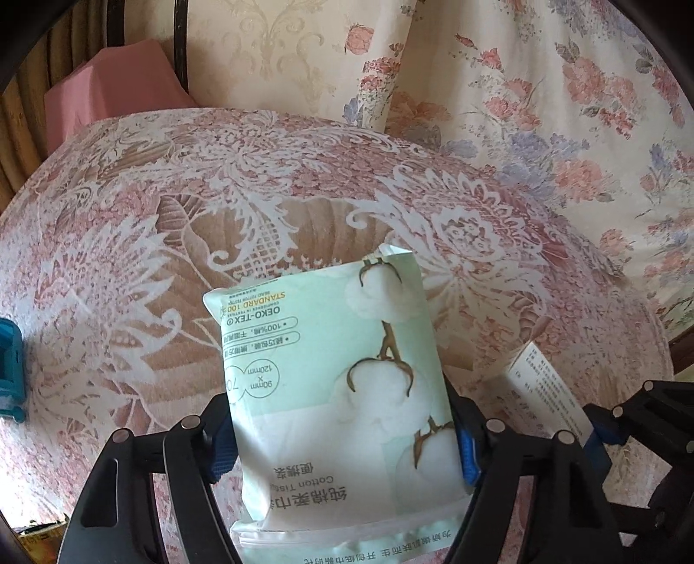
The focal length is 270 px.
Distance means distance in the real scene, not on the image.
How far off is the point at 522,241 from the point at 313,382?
0.773 ft

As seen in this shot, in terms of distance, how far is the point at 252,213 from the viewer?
16.7cm

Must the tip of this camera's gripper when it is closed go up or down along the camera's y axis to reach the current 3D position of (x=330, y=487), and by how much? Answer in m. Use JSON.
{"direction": "down", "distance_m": 0.022}

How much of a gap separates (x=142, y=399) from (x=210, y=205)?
135 mm

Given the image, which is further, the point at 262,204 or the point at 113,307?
the point at 262,204

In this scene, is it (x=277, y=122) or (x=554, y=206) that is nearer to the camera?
(x=277, y=122)

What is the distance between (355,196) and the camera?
19.1 cm

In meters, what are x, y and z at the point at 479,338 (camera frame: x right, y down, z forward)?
(0.085, 0.024, 0.150)

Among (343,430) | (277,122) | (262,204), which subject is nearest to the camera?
(343,430)

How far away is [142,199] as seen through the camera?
160 millimetres

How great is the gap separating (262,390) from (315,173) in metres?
0.176

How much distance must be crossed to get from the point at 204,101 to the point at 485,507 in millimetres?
846

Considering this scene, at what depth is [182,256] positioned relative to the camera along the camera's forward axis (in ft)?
0.471

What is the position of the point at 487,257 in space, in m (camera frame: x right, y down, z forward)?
(0.113, -0.033, 0.186)

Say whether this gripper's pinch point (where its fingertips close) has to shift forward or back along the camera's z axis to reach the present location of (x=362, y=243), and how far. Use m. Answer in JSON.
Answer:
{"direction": "forward", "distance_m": 0.040}

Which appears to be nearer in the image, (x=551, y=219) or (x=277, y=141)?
(x=277, y=141)

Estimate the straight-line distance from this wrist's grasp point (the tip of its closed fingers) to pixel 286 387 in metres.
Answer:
0.053

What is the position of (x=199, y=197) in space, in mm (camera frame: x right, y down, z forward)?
(-107, -76, 168)

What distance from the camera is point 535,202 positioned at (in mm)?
263

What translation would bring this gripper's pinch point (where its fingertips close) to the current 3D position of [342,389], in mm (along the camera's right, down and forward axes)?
(0, -7, -51)

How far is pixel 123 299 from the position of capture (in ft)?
0.403

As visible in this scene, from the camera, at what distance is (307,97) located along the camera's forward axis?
0.470m

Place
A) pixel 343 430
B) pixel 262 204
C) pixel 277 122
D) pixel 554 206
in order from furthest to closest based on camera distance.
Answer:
pixel 554 206, pixel 277 122, pixel 262 204, pixel 343 430

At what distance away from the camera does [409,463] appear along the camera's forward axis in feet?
0.226

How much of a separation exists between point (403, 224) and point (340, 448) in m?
0.158

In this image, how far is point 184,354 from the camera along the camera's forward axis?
0.118m

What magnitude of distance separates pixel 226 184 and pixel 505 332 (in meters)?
0.229
